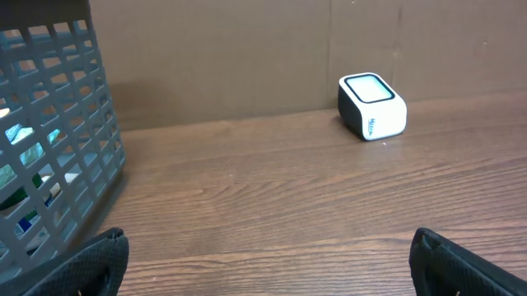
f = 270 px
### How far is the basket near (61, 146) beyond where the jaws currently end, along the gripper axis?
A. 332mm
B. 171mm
B

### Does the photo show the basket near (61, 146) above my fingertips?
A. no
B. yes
B

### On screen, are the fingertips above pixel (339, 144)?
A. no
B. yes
A

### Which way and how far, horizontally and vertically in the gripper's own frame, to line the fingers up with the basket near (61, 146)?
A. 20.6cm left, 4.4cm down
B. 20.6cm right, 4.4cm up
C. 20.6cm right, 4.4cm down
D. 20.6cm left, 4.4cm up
A

